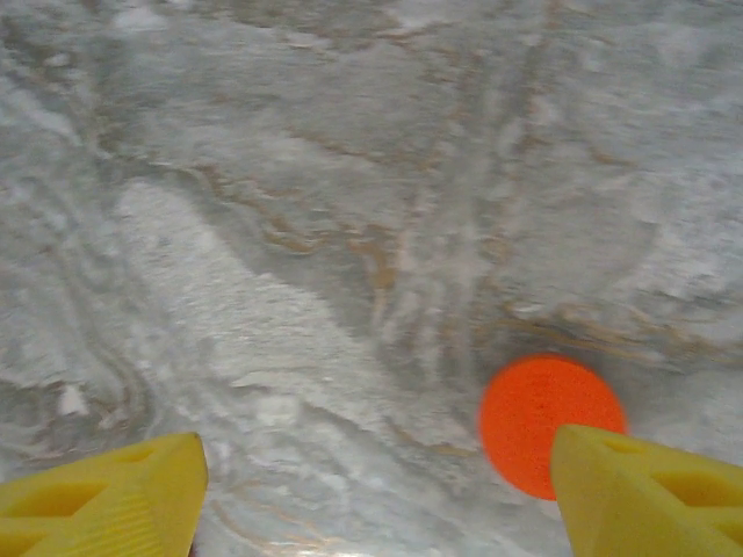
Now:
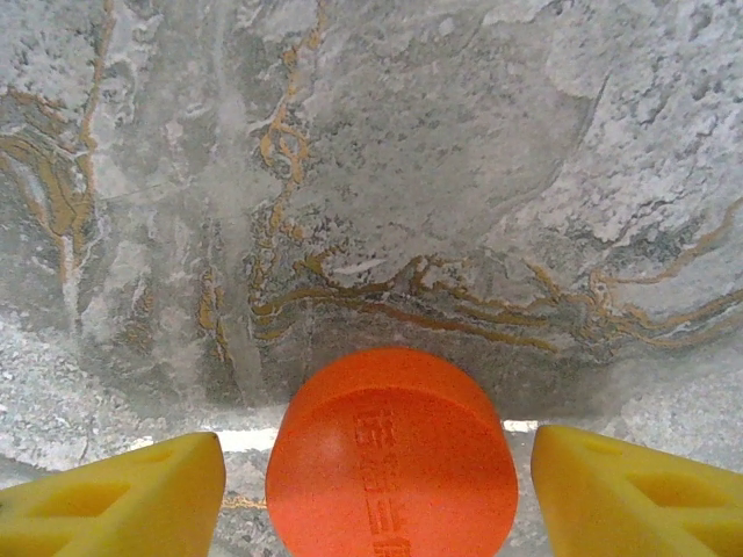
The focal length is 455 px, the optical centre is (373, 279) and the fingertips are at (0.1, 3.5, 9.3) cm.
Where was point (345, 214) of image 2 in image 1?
[524, 280]
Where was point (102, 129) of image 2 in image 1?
[407, 239]
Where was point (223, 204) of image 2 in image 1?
[460, 274]
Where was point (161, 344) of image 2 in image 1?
[419, 347]
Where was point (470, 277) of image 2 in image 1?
[594, 316]
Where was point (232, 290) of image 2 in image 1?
[460, 319]
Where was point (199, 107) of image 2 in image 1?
[453, 229]
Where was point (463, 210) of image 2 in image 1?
[588, 279]
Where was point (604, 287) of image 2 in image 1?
[678, 324]
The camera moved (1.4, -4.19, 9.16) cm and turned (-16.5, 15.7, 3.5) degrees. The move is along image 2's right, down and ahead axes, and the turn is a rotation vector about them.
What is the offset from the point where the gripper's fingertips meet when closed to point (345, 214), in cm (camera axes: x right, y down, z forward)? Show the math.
In image 1: (524, 280)
Lens distortion: small
Corrected for the turn = (524, 280) rotated by (16.5, -15.7, -3.5) degrees = (393, 142)
Parallax in y = 142 − 214 = -72 px
Pixels from centre = 142 − 279 = -137 px
Depth = (focal length × move down − pixels from centre × move ahead) ÷ parallax = (455 × (-4.19) − (-137) × 9.16) ÷ (-72) = (-1906.45 − (-1254.92)) ÷ (-72) = -651.53 ÷ (-72) = 9.0 cm
Right of the camera = (x − centre x) × depth ÷ focal length = (345 − 373) × 9.0 ÷ 455 = -0.6 cm
Down from the camera = (y − centre y) × depth ÷ focal length = (214 − 279) × 9.0 ÷ 455 = -1.3 cm
From the fingertips = (right, down, depth) − fingertips = (-0.6, -1.3, 9.0) − (0.1, 3.5, 9.3) = (-0.7, -4.8, -0.3) cm
Between the fingers? no
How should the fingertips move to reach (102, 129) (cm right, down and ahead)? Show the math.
In image 1: (407, 239)
Lens distortion: small
Corrected for the turn = (407, 239) rotated by (16.5, -15.7, -3.5) degrees = (271, 98)
Parallax in x = 271 − 102 = 169 px
Pixels from centre = 271 − 373 = -102 px
Depth = (focal length × move right − pixels from centre × move ahead) ÷ parallax = (455 × 1.4 − (-102) × 9.16) ÷ 169 = (637 − (-934.32)) ÷ 169 = 1571.32 ÷ 169 = 9.3 cm
Right of the camera = (x − centre x) × depth ÷ focal length = (102 − 373) × 9.3 ÷ 455 = -5.5 cm
Down from the camera = (y − centre y) × depth ÷ focal length = (129 − 279) × 9.3 ÷ 455 = -3.1 cm
From the fingertips = (right, down, depth) − fingertips = (-5.5, -3.1, 9.3) − (0.1, 3.5, 9.3) = (-5.6, -6.6, 0.0) cm
Between the fingers? no
